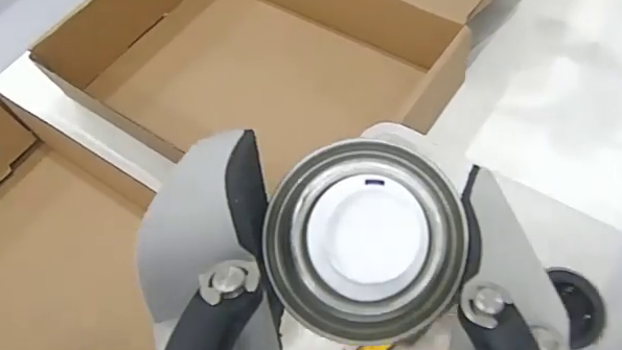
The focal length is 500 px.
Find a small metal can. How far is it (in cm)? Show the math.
Pixel: (366, 226)
Edge pixels: (365, 139), (365, 344)
Size in the image = 344 - 139 = 205 px
Actual size ≈ 4.6 cm
Depth = focal length × actual size / size in the image = 500 × 4.6 / 205 = 11.2 cm
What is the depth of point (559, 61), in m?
0.474
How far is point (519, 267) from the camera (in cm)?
10.3
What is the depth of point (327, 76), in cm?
47.7
